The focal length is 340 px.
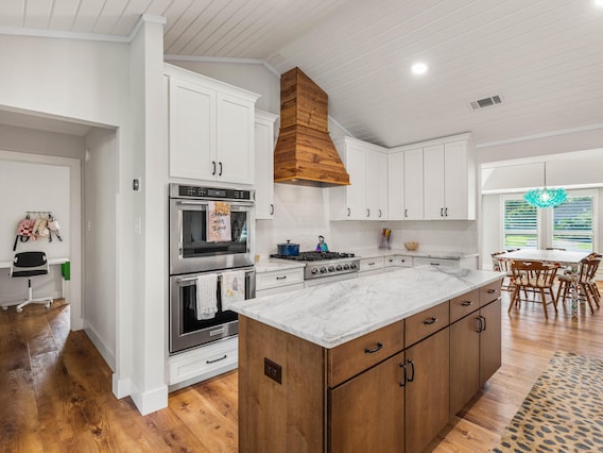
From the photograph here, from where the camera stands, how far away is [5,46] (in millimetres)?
2297

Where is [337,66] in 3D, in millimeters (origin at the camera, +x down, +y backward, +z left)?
(-1896, -4012, -424)

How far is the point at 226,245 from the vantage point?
10.1 feet

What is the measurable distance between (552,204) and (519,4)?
5297 mm

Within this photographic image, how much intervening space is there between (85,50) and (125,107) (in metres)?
0.46

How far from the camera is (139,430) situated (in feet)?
7.55

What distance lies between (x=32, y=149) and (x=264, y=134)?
8.85 feet

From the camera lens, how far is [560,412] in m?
2.40

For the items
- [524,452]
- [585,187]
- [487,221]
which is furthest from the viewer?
[487,221]

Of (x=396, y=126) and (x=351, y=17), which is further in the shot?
(x=396, y=126)

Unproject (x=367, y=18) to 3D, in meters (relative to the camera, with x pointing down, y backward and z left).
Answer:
(-2.02, -3.28, -0.65)

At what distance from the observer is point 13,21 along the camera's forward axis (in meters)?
2.24

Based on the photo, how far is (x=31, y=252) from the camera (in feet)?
17.7

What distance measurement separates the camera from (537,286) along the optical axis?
496 cm

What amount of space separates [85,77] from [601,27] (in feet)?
13.6

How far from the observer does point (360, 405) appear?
56.3 inches

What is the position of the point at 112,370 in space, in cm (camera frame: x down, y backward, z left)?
(135, -324, 178)

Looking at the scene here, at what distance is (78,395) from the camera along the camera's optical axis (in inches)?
110

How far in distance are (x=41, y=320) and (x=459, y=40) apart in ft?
20.3

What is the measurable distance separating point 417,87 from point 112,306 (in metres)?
4.04

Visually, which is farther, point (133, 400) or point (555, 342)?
point (555, 342)

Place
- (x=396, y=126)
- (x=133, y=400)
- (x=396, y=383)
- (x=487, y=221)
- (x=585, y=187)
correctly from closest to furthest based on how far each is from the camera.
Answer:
(x=396, y=383), (x=133, y=400), (x=396, y=126), (x=585, y=187), (x=487, y=221)

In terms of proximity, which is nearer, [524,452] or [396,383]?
[396,383]
